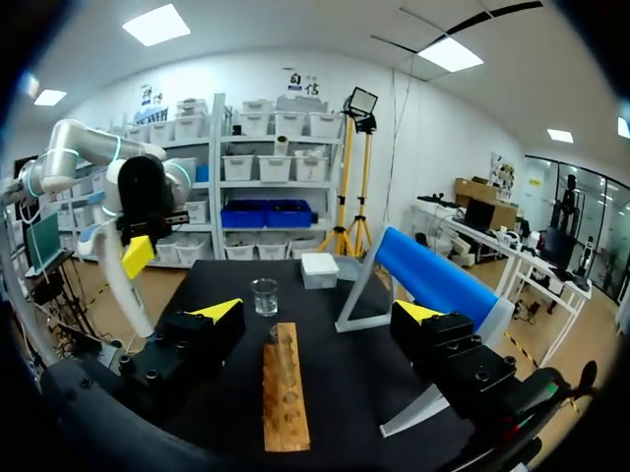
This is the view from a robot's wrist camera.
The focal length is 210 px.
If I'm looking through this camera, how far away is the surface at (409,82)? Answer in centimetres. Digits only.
207.8
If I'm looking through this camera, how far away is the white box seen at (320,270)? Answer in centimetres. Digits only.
62.3
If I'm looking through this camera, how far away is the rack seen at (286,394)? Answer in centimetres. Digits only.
22.0
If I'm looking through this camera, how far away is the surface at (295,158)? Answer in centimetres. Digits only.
175.0
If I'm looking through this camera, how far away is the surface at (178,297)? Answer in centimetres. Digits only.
49.8
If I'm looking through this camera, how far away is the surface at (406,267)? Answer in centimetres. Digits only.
30.9
